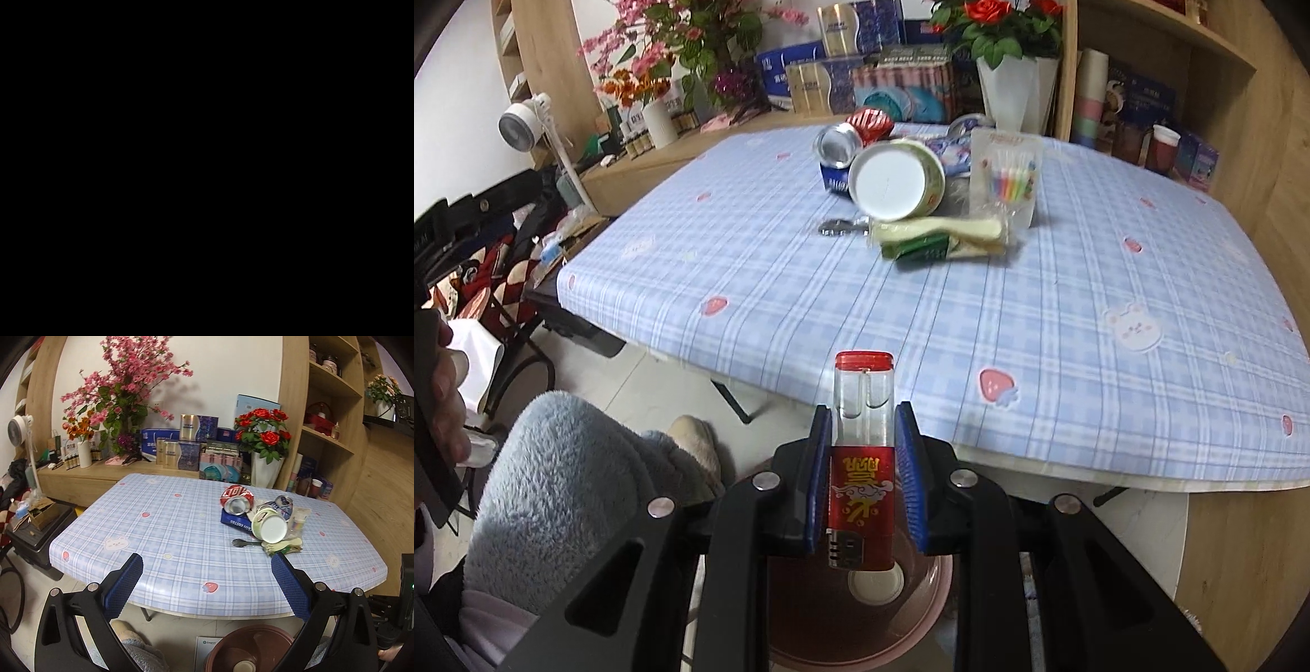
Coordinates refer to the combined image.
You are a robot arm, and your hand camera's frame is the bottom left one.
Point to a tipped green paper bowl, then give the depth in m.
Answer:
(269, 526), 0.357 m

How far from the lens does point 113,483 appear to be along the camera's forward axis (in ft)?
2.56

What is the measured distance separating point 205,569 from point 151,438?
0.92 meters

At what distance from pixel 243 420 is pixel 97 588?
32.28 inches

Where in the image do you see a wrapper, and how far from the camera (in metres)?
(283, 545), 0.354 metres

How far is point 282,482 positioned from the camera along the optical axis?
2.473 feet

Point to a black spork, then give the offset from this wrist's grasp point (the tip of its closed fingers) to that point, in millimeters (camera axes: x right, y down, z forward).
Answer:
[243,543], offset (98, 57, 269)

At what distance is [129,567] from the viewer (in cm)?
8.6

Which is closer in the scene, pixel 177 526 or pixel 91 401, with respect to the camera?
pixel 177 526

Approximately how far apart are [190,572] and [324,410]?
1.20 m

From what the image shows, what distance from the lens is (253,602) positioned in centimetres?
26.2

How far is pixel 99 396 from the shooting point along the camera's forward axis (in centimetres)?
60.7

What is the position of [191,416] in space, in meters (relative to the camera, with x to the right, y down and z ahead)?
(-0.082, -0.511, 0.779)

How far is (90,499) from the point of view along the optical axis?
0.86m

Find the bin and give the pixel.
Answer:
[233, 644]

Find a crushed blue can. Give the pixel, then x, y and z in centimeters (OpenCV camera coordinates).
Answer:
(281, 504), at (22.1, -1.0, 43.1)

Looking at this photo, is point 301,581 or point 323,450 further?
point 323,450

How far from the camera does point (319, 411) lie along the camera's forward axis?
70.2cm

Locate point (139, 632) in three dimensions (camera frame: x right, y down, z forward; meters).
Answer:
(-0.298, 0.559, 0.505)

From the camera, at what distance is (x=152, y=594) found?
10.23 inches

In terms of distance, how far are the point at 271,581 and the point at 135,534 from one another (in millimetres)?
351

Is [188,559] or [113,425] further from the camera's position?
[113,425]

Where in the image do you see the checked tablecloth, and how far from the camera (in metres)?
[155,517], 0.457 metres
